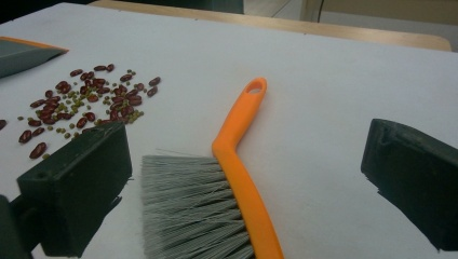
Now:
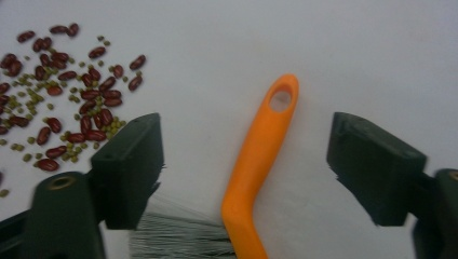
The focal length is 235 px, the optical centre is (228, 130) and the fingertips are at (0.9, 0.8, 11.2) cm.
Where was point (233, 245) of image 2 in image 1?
[222, 165]
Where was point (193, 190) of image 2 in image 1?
[192, 146]
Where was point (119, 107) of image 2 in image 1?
[139, 105]
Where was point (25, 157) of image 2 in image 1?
[65, 134]
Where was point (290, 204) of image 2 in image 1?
[265, 151]
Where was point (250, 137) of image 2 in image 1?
[233, 108]
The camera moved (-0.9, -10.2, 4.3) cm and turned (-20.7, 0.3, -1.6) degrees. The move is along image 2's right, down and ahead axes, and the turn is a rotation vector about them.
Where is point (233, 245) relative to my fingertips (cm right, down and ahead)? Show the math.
Match in image 1: (222, 165)
Lens distortion: small
Without the rotation = (222, 165) rotated by (20.7, -0.3, 1.6) degrees = (221, 79)
Parallax in y = 79 - 245 = -166 px
Pixels from centre = 79 - 130 = -51 px
Depth = (focal length * move down - pixels from centre * move ahead) / parallax = (235 * (-10.2) - (-51) * 4.3) / (-166) = (-2397 - (-219.3)) / (-166) = -2177.7 / (-166) = 13.1 cm
Right of the camera = (x - centre x) * depth / focal length = (233 - 228) * 13.1 / 235 = 0.3 cm
Down from the camera = (y - centre y) * depth / focal length = (245 - 130) * 13.1 / 235 = 6.4 cm
From the fingertips = (right, down, depth) - fingertips = (0.3, 6.4, 13.1) - (0.9, 0.8, 11.2) = (-0.6, 5.6, 1.9) cm
Is that point where the fingertips would close? no
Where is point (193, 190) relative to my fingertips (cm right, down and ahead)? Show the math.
Match in image 1: (192, 146)
Lens distortion: small
Without the rotation = (192, 146) rotated by (20.7, -0.3, 1.6) degrees = (190, 58)
Parallax in y = 58 - 190 = -132 px
Pixels from centre = 58 - 130 = -72 px
Depth = (focal length * move down - pixels from centre * move ahead) / parallax = (235 * (-10.2) - (-72) * 4.3) / (-132) = (-2397 - (-309.6)) / (-132) = -2087.4 / (-132) = 15.8 cm
Right of the camera = (x - centre x) * depth / focal length = (193 - 228) * 15.8 / 235 = -2.4 cm
Down from the camera = (y - centre y) * depth / focal length = (190 - 130) * 15.8 / 235 = 4.0 cm
From the fingertips = (right, down, depth) - fingertips = (-2.4, 4.0, 15.8) - (0.9, 0.8, 11.2) = (-3.3, 3.2, 4.6) cm
Is that point where the fingertips would close? no
